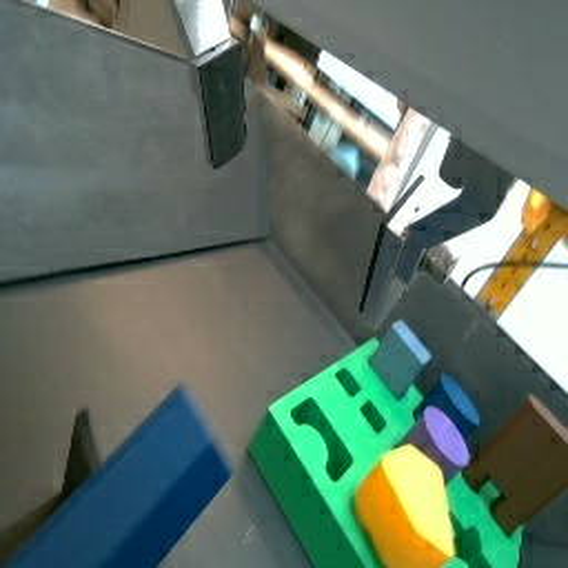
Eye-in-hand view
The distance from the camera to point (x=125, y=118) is 42.1 centimetres.
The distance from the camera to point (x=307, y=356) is 47.7 centimetres.
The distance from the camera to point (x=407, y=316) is 51.8 centimetres.
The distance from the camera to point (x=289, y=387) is 42.2 centimetres.
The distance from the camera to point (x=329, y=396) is 36.7 centimetres.
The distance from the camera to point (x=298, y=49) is 165.5 centimetres.
